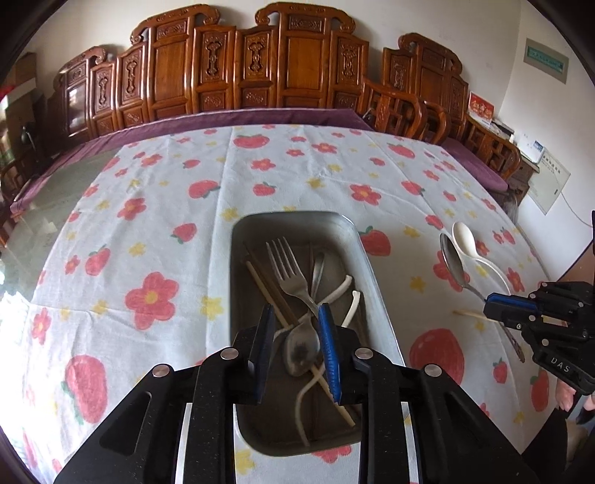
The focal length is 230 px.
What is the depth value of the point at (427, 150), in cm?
About 56.1 centimetres
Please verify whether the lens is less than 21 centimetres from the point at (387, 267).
No
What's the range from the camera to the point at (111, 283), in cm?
About 21.1 centimetres
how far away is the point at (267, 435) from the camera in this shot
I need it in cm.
About 14.3 centimetres
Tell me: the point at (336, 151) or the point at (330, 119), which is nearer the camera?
The point at (336, 151)
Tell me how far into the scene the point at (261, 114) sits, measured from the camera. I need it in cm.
About 89.7 centimetres
